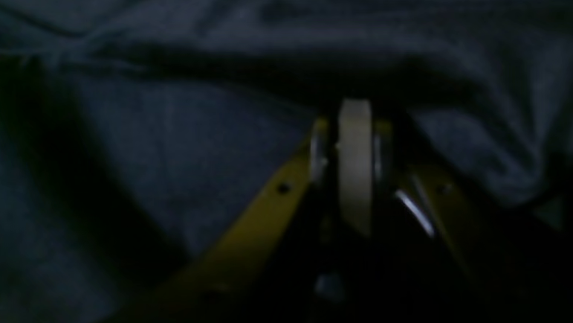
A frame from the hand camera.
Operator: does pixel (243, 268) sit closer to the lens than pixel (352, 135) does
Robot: Yep
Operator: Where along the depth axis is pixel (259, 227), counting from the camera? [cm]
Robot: 7.4 cm
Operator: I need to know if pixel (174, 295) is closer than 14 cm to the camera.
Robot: Yep
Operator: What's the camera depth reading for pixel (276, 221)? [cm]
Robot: 7.5 cm
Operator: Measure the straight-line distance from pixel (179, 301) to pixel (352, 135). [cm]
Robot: 5.1 cm
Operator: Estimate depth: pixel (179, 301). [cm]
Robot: 6.0 cm
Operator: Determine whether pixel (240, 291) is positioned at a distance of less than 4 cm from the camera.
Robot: Nope
